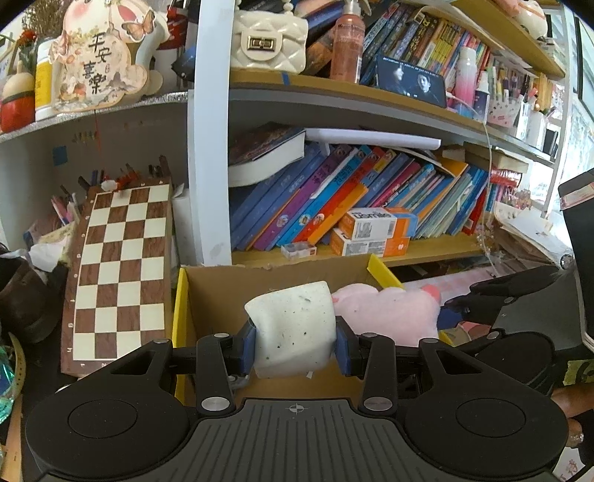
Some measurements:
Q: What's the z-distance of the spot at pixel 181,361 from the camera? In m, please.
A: 0.090 m
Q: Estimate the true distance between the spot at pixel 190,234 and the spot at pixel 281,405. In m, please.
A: 0.403 m
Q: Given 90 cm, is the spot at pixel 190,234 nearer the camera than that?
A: yep
